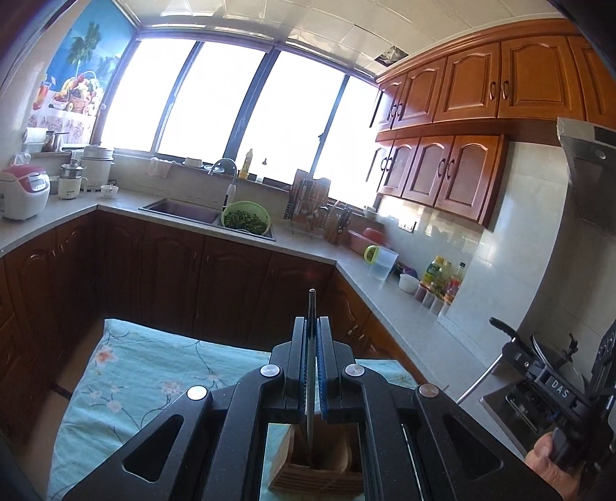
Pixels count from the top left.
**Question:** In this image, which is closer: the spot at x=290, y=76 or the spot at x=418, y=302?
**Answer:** The spot at x=418, y=302.

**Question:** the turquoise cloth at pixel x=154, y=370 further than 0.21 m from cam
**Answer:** Yes.

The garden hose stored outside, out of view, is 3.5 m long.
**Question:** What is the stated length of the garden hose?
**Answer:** 3.5 m

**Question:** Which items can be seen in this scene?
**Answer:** The scene includes cabinets, a countertop, a sink with a faucet, a green colander, a rice cooker, bottles, windows, a floral cloth and a gripper.

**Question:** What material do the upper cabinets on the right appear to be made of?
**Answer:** The upper cabinets appear to be made of wood.

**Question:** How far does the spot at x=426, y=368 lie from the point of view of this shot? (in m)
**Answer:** Approx. 0.56 m.

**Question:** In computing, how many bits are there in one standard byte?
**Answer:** Eight bits

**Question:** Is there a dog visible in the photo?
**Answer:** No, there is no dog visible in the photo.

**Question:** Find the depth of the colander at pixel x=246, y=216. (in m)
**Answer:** Approx. 1.37 m.

